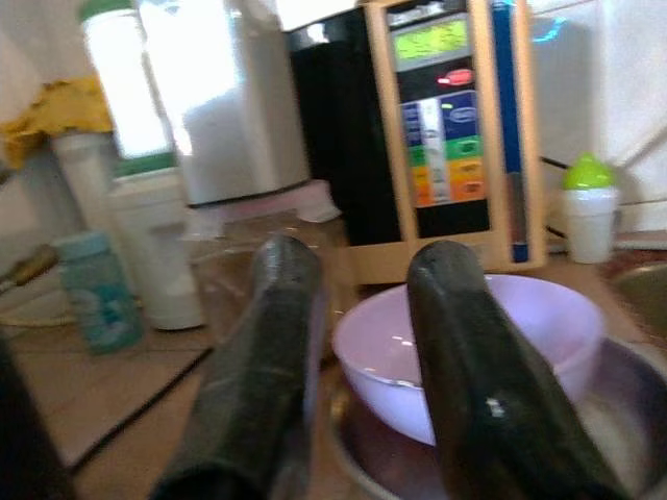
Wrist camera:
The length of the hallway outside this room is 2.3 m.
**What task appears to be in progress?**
The gripper appears to be reaching towards or handling a light purple bowl.

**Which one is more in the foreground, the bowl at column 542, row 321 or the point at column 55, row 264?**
the bowl at column 542, row 321

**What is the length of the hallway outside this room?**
2.3 m

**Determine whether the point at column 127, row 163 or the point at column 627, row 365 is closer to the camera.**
the point at column 627, row 365

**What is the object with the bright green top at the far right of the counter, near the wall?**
A small white container

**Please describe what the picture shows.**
A blurry view past two dark gripper fingers shows a cluttered counter with a light purple bowl resting in a metal bowl, several containers, and a device with a lit green display against a tiled wall.

